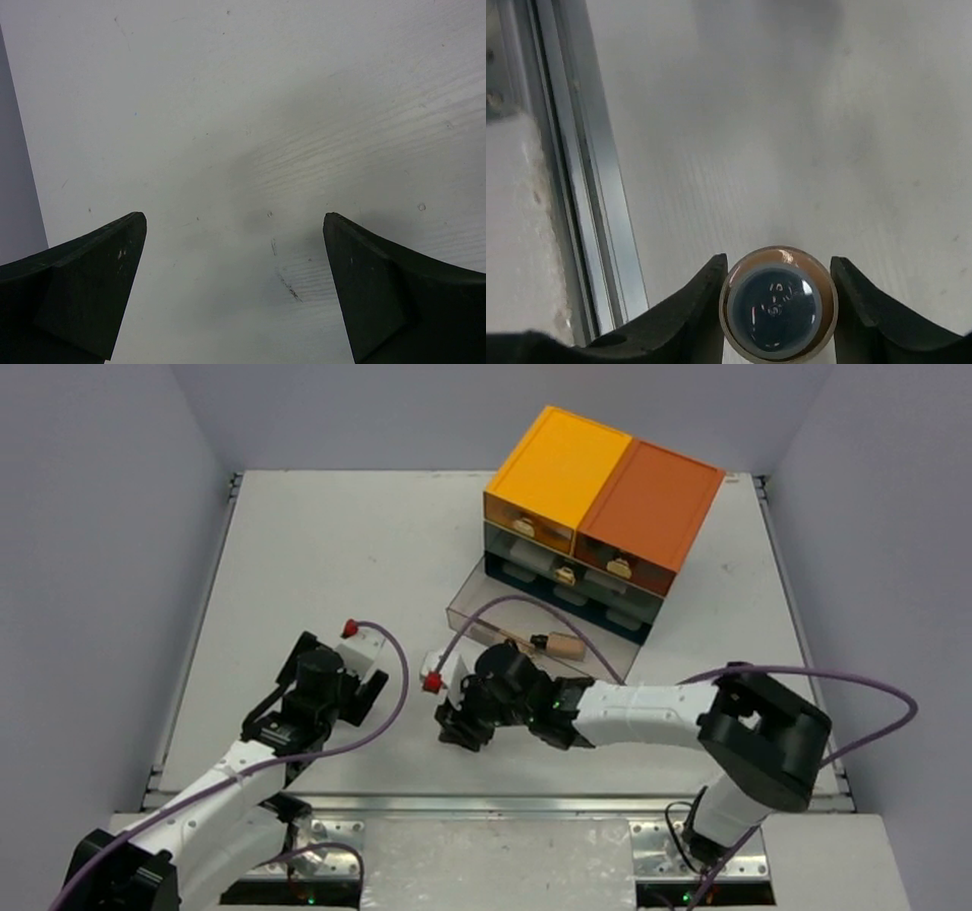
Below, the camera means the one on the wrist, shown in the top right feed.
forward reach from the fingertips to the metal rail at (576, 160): 10 centimetres.
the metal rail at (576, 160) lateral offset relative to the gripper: Left by 12 centimetres.
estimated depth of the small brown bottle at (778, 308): 11 centimetres.
